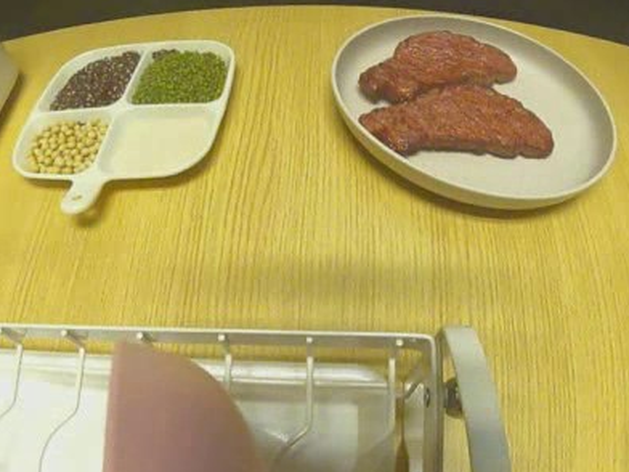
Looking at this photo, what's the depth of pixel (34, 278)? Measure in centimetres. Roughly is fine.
30 centimetres.

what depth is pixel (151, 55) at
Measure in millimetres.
406 millimetres.

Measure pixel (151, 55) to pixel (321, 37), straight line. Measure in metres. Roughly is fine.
0.14 metres.

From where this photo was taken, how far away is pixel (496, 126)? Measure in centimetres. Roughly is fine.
33 centimetres.

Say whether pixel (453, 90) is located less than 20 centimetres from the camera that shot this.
No.

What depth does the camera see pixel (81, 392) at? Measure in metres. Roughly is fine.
0.24 metres.

